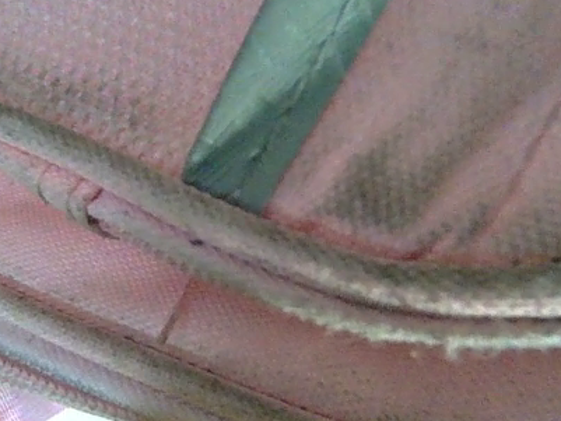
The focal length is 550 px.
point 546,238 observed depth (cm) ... 8.1
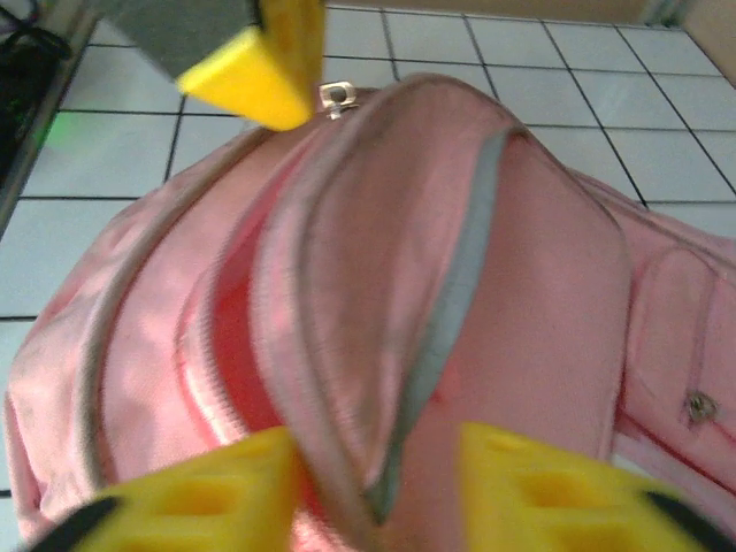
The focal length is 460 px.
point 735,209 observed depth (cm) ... 40.2
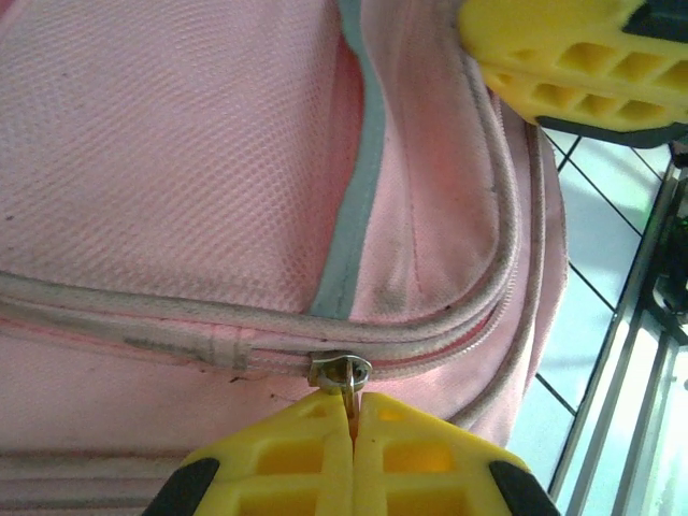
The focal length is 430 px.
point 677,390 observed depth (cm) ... 32.0
